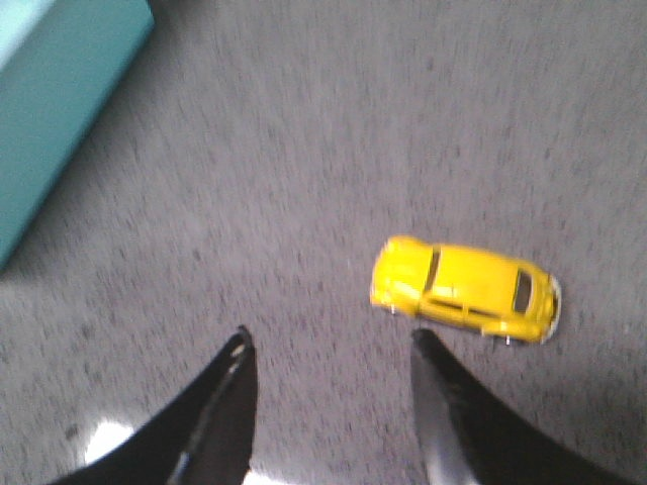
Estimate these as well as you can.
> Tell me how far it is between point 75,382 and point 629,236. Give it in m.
around 0.372 m
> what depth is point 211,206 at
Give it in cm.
around 38.0 cm
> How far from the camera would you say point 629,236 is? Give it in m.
around 0.312 m
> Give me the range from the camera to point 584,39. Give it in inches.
around 15.2 in
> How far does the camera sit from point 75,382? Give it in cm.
around 33.6 cm
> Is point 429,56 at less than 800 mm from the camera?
yes
